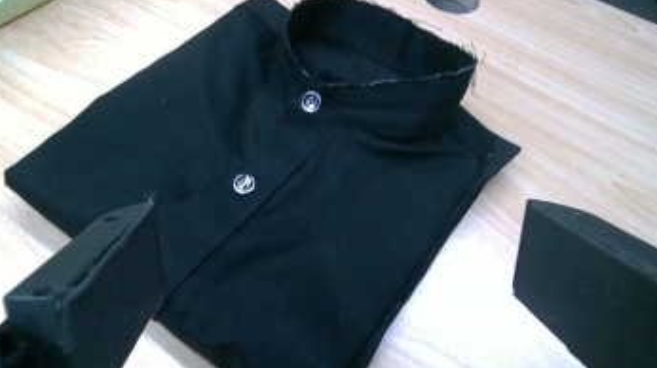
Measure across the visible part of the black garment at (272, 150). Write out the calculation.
Physical size ~ 19.5 cm
Edge pixels: (167, 55), (416, 280)
Size in pixels = sqrt((416 - 167)**2 + (280 - 55)**2) = 336 px
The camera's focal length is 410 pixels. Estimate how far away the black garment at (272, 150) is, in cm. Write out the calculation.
Depth = focal length * physical size / size in pixels = 410 * 19.5 / 336 = 23.8 cm
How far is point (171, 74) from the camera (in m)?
0.24
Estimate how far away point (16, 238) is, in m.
0.22
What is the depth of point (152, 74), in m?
0.24
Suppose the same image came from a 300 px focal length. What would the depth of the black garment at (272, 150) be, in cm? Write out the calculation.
Depth = focal length * physical size / size in pixels = 300 * 19.5 / 336 = 17.4 cm
